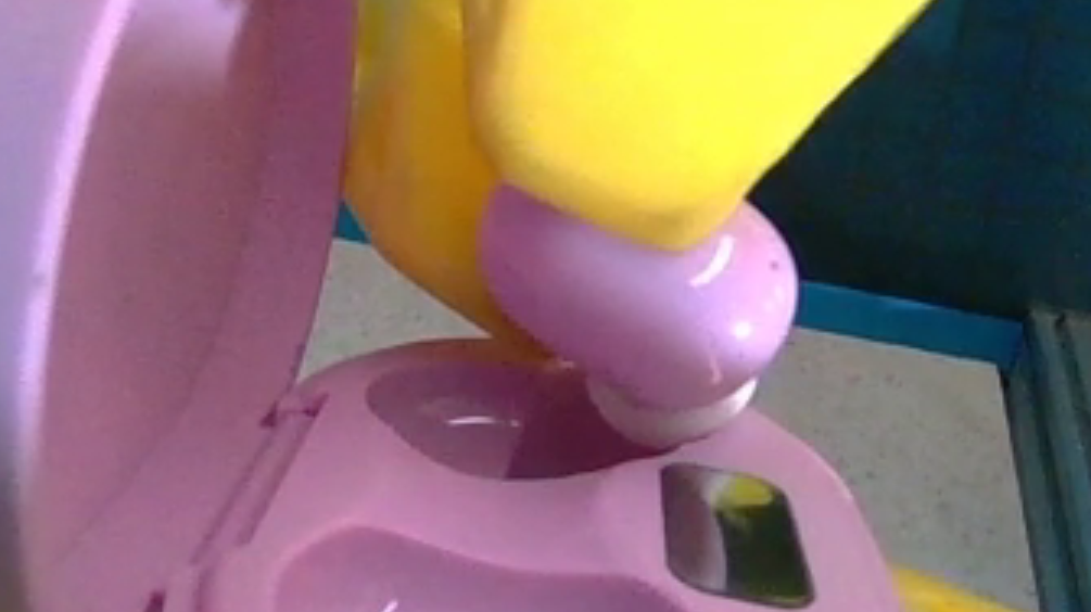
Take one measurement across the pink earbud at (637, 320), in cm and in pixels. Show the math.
True size ≈ 1.8 cm
Edges: (507, 311), (786, 331)
Apparent size = sqrt((786 - 507)^2 + (331 - 311)^2) = 280 px
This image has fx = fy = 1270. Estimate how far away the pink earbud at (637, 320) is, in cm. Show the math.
Depth = focal length * true size / apparent size = 1270 * 1.8 / 280 = 8.2 cm
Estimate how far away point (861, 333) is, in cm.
71.4
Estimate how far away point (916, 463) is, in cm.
58.4
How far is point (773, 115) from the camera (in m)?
0.07
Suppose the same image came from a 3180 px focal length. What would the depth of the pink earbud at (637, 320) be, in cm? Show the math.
Depth = focal length * true size / apparent size = 3180 * 1.8 / 280 = 20.4 cm
